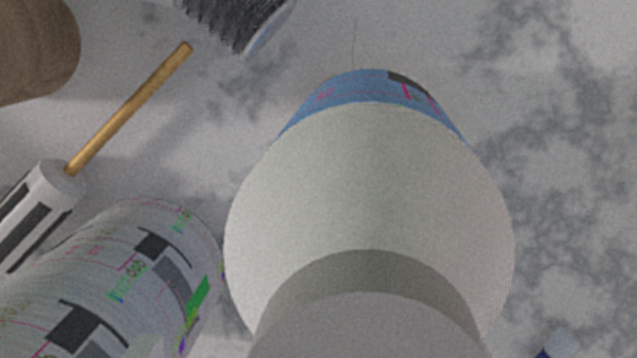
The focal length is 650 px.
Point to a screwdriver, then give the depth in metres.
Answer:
[51, 190], 0.219 metres

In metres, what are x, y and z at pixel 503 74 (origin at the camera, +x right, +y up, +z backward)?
(0.063, 0.035, -0.216)

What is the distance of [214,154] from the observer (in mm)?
231

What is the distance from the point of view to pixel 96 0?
0.221m

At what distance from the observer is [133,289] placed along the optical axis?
0.173m

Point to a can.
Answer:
(71,318)

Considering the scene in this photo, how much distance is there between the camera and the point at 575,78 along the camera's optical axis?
0.214m

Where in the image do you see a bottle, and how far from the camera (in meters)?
(368, 300), 0.070 meters

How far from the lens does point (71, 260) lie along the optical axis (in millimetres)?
176

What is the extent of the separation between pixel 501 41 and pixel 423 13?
28 millimetres

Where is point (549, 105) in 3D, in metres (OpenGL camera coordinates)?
(0.079, 0.025, -0.217)

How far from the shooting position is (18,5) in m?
0.191

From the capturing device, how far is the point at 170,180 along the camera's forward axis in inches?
9.25

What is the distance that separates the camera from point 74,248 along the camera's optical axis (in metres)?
0.184
